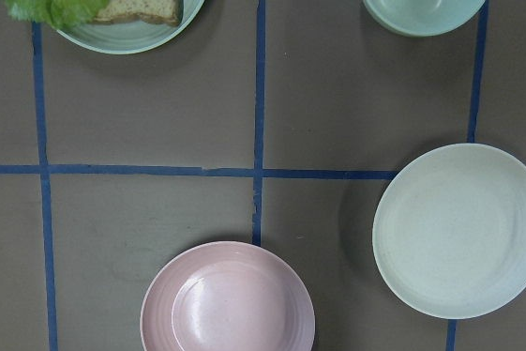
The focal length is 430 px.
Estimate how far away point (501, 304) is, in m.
0.505
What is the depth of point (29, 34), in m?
0.470
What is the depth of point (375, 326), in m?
0.532
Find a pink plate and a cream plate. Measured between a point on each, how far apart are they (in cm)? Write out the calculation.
Pink plate: at (229, 323), depth ≈ 52.4 cm
Cream plate: at (461, 231), depth ≈ 51.1 cm
Difference in the image plane ≈ 29.6 cm
Depth difference = 52.4 − 51.1 = 1.3 cm
Total distance = √(difference in the image plane² + depth difference²) = √(29.6² + 1.3²) = 29.6 cm
